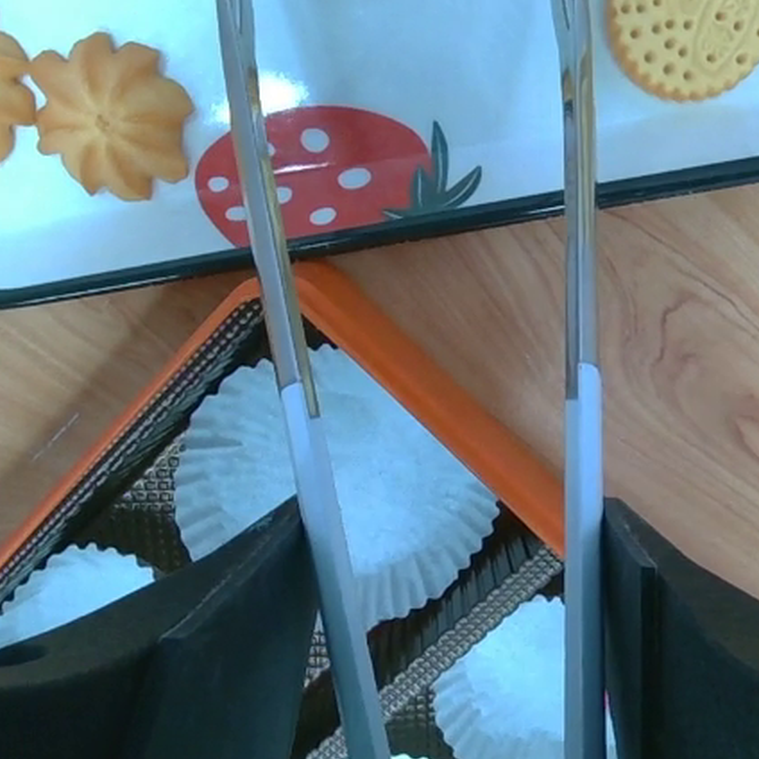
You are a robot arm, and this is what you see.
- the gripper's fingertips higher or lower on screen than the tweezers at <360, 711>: higher
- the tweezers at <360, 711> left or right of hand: left
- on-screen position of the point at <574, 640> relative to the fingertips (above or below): below
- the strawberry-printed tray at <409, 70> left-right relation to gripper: left
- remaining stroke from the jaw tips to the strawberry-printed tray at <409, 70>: 131 mm
